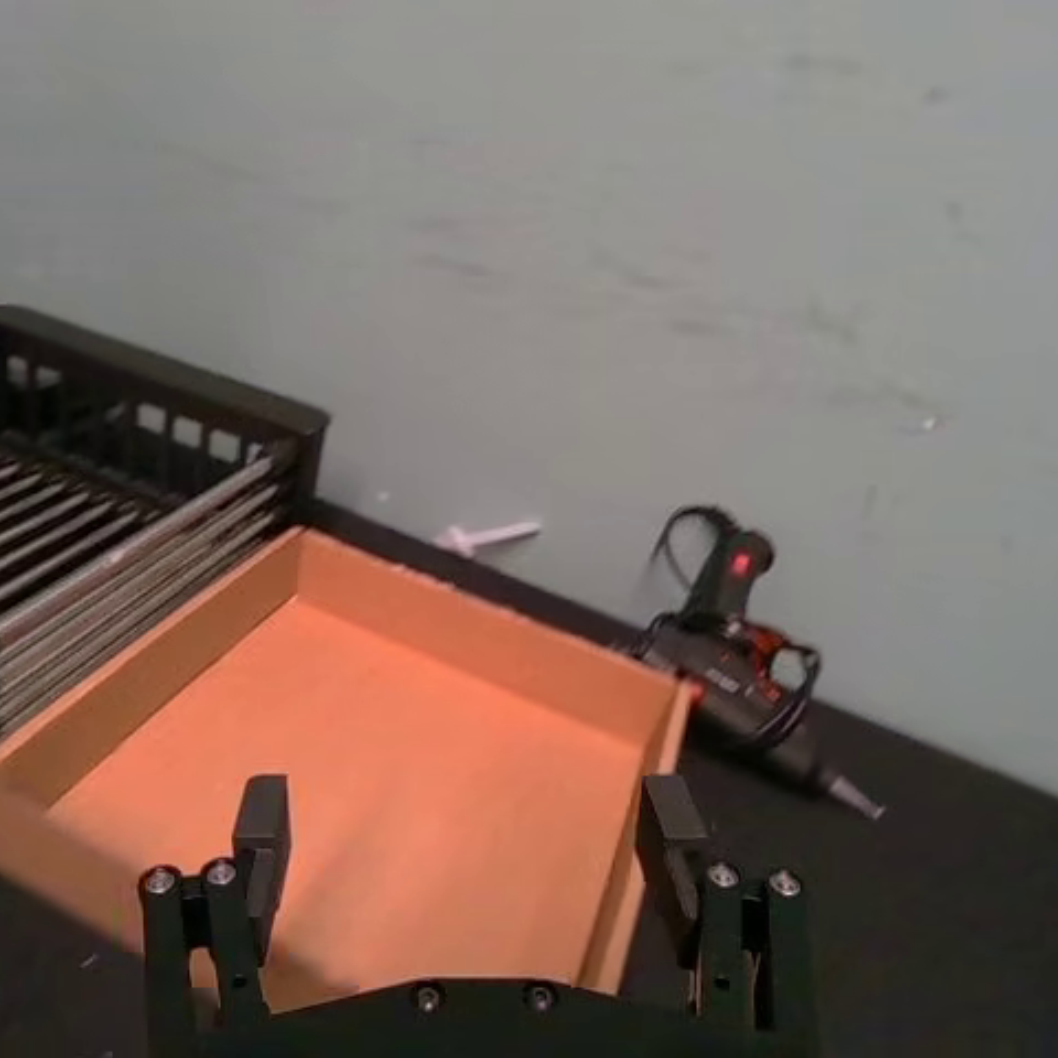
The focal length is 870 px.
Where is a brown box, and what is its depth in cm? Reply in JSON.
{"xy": [461, 748], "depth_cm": 37.1}
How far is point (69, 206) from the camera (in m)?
0.562
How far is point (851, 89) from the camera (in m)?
0.359
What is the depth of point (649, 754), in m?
0.369
